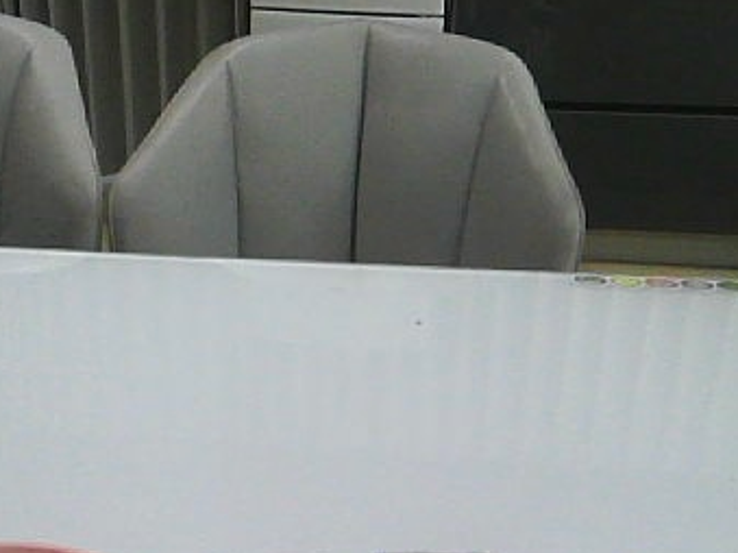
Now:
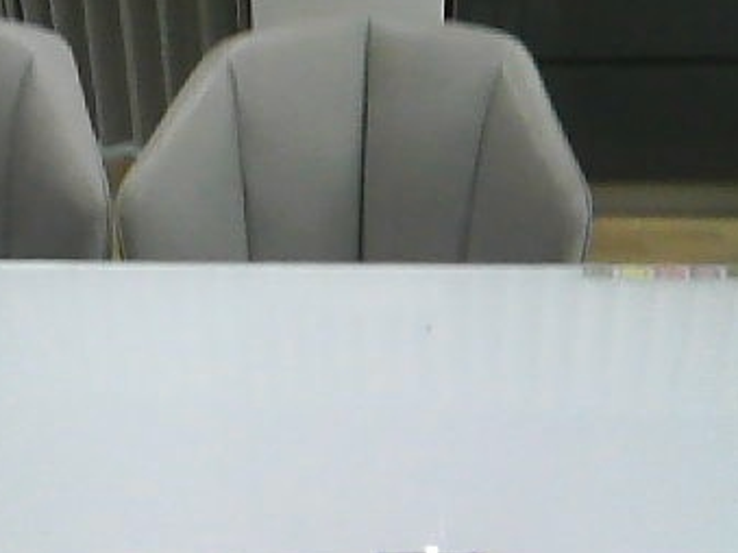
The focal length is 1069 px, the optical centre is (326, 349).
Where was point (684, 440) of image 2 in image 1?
[674, 433]
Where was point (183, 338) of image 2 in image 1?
[171, 320]
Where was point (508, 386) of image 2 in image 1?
[497, 376]
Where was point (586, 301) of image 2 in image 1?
[578, 303]
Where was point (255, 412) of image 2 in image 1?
[241, 390]
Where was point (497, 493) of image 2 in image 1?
[484, 473]
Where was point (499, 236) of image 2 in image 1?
[491, 246]
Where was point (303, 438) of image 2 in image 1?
[289, 416]
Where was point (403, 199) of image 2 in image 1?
[397, 207]
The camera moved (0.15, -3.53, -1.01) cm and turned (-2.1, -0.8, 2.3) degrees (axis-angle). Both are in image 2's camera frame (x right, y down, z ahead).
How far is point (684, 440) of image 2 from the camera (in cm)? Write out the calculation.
Same point in image 1: (674, 433)
Lens distortion: small
With the camera's turn undone = (674, 433) rotated by (2.1, 0.8, -2.3) degrees = (692, 380)
Parallax in y = 380 - 440 = -60 px
Pixels from centre = 380 - 349 = 31 px
Depth = (focal length * move down - pixels from centre * move ahead) / parallax = (1069 * (-3.53) - 31 * (-1.01)) / (-60) = (-3773.57 - (-31.31)) / (-60) = -3742.26 / (-60) = 62.4 cm
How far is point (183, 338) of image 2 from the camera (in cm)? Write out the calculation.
Same point in image 1: (171, 320)
Lens distortion: small
With the camera's turn undone = (171, 320) rotated by (2.1, 0.8, -2.3) degrees = (184, 287)
Parallax in y = 287 - 338 = -51 px
Pixels from centre = 287 - 349 = -62 px
Depth = (focal length * move down - pixels from centre * move ahead) / parallax = (1069 * (-3.53) - (-62) * (-1.01)) / (-51) = (-3773.57 - 62.62) / (-51) = -3836.19 / (-51) = 75.2 cm
